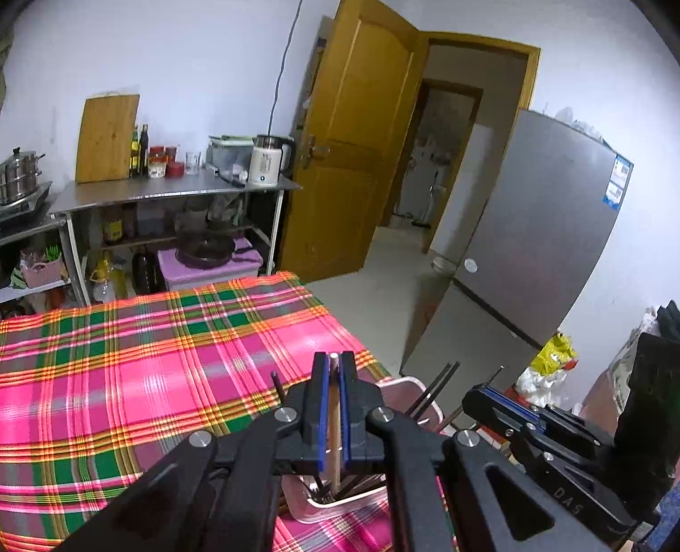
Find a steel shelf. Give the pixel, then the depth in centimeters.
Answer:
[179, 191], 95.2 centimeters

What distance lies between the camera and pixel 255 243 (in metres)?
1.54

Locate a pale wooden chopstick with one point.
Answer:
(334, 422)

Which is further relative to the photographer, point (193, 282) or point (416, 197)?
point (416, 197)

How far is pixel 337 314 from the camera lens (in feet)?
5.57

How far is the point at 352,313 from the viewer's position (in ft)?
5.77

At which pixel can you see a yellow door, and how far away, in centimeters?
[359,151], 156.6 centimeters

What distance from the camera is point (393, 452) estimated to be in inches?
2.45

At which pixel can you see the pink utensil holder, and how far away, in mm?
(409, 383), 276 mm

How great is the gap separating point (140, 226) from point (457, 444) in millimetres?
1538

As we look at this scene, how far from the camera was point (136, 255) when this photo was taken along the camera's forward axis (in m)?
1.21

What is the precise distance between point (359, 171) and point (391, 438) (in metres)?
1.75

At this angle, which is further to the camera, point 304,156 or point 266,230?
point 266,230

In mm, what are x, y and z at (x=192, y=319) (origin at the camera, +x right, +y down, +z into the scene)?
(-266, 76, 446)

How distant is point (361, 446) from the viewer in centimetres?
6.8

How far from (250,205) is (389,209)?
2115mm

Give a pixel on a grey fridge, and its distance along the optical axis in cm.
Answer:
(538, 249), 79.1 cm

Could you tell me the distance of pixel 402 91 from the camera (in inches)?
58.83

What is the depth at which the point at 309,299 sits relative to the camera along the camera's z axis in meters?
0.58

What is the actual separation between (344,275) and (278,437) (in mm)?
2073

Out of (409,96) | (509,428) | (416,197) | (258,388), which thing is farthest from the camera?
(416,197)

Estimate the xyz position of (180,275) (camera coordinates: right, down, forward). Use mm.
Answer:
(-736, -11, 1129)
